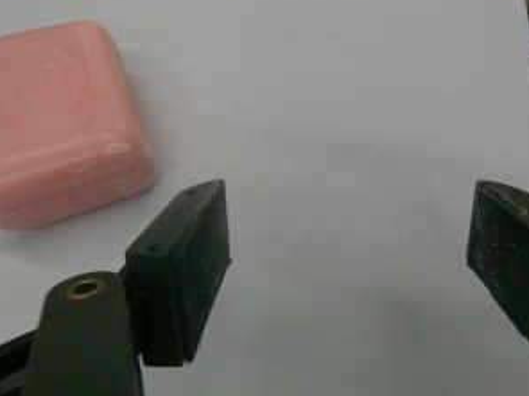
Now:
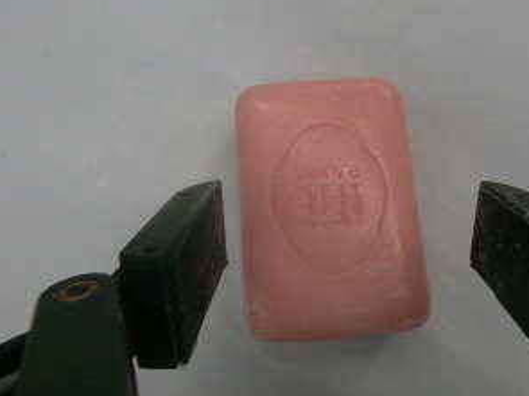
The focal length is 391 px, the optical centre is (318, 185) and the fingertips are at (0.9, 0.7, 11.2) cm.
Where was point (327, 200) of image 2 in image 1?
[33, 87]
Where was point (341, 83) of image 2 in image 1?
[51, 26]
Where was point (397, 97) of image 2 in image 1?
[100, 27]
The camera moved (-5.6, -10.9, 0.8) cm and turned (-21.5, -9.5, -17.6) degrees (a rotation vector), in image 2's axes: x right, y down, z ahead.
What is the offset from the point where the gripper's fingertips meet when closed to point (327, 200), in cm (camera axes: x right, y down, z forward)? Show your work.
In image 1: (33, 87)
Lens distortion: small
Without the rotation = (33, 87) rotated by (21.5, 9.5, 17.6) degrees = (142, -161)
Disparity in y = -161 − 200 = -361 px
Pixels from centre = -161 − 185 = -346 px
Depth = (focal length × move down − pixels from centre × move ahead) / disparity = (391 × (-10.9) − (-346) × 0.8) / (-361) = (-4261.9 − (-276.8)) / (-361) = -3985.1 / (-361) = 11.0 cm
Right of the camera = (x − centre x) × depth / focal length = (327 − 318) × 11.0 / 391 = 0.3 cm
Down from the camera = (y − centre y) × depth / focal length = (200 − 185) × 11.0 / 391 = 0.4 cm
Offset = (right, down, depth) − fingertips = (0.3, 0.4, 11.0) − (0.9, 0.7, 11.2) = (-0.6, -0.3, -0.2) cm
Between the fingers? yes
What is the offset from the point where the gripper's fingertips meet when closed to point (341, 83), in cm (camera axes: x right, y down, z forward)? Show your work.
In image 1: (51, 26)
Lens distortion: small
Without the rotation = (51, 26) rotated by (21.5, 9.5, 17.6) degrees = (168, -246)
Disparity in y = -246 − 83 = -329 px
Pixels from centre = -246 − 185 = -431 px
Depth = (focal length × move down − pixels from centre × move ahead) / disparity = (391 × (-10.9) − (-431) × 0.8) / (-329) = (-4261.9 − (-344.8)) / (-329) = -3917.1 / (-329) = 11.9 cm
Right of the camera = (x − centre x) × depth / focal length = (341 − 318) × 11.9 / 391 = 0.7 cm
Down from the camera = (y − centre y) × depth / focal length = (83 − 185) × 11.9 / 391 = -3.1 cm
Offset = (right, down, depth) − fingertips = (0.7, -3.1, 11.9) − (0.9, 0.7, 11.2) = (-0.2, -3.8, 0.7) cm
Between the fingers? no
